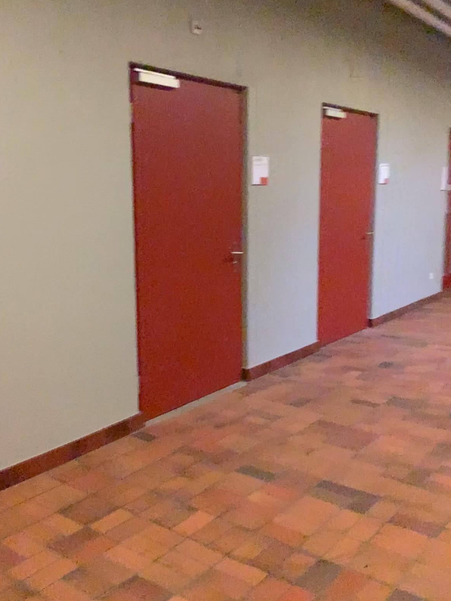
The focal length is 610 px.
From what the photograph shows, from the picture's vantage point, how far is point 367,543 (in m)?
2.57

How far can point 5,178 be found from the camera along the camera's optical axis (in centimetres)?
289

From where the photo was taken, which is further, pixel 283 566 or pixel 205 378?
pixel 205 378

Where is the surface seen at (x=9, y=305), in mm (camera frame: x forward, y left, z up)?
(2991, 1065, -27)

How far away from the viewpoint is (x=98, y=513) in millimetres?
2786

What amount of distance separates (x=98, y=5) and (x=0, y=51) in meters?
0.73

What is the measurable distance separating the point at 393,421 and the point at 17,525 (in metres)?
2.30

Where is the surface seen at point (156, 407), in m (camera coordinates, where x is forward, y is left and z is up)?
(4.01, 0.45, -0.69)

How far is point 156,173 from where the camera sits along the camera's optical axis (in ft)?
12.5

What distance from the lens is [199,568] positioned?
7.86 ft

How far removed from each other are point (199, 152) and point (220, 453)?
1980mm

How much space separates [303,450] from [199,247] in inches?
61.5

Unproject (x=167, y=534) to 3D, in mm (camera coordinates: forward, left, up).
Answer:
(2630, 244, -988)

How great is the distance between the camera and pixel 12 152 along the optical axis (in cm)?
290

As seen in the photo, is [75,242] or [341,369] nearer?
[75,242]

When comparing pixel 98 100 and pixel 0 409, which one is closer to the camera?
pixel 0 409

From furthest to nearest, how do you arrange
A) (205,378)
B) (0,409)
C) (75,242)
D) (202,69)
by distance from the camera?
(205,378)
(202,69)
(75,242)
(0,409)

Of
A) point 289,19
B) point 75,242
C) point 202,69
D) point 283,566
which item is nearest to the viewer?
point 283,566

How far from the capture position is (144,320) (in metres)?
3.84

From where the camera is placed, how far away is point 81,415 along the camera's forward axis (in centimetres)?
346

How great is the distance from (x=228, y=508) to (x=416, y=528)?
32.1 inches

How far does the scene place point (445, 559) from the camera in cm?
245

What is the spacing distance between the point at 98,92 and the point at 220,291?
5.73ft
